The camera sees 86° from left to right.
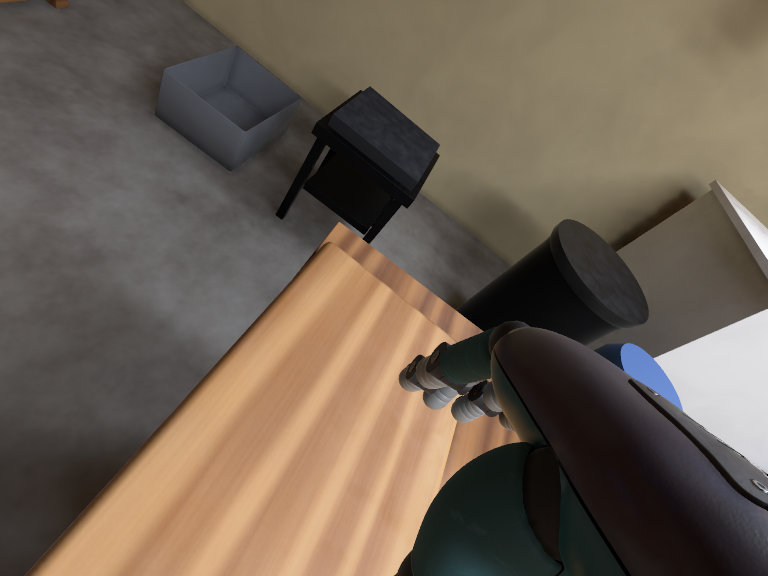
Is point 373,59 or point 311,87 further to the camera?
point 311,87

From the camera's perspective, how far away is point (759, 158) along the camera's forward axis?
1.917 meters

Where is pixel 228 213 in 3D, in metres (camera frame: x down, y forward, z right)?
(-0.300, 1.667, -0.626)

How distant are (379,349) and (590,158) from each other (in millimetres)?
2111

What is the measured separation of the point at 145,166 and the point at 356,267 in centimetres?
142.0

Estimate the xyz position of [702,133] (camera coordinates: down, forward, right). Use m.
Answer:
(-0.719, 1.927, 1.483)

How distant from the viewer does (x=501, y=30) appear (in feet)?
6.325

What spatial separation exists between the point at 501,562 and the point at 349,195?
5.828 ft

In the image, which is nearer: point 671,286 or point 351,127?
point 351,127

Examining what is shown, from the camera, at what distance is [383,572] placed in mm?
354

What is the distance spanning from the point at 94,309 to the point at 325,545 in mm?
1185

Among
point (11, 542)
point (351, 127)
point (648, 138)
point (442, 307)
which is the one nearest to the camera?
point (442, 307)

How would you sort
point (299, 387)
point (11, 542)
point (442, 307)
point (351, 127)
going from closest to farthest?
point (299, 387) < point (442, 307) < point (11, 542) < point (351, 127)

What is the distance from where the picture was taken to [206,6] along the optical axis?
2.285 meters

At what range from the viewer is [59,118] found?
4.879 ft

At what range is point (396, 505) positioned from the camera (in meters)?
0.393

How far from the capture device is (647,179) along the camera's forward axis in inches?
83.49

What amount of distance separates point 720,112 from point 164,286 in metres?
2.416

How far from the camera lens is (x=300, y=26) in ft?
7.200

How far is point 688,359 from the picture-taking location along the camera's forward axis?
1.530 metres

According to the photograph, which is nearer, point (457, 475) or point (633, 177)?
point (457, 475)

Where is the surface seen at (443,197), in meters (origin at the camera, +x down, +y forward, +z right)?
(-0.556, 2.541, 0.365)

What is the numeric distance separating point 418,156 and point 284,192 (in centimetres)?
66.9
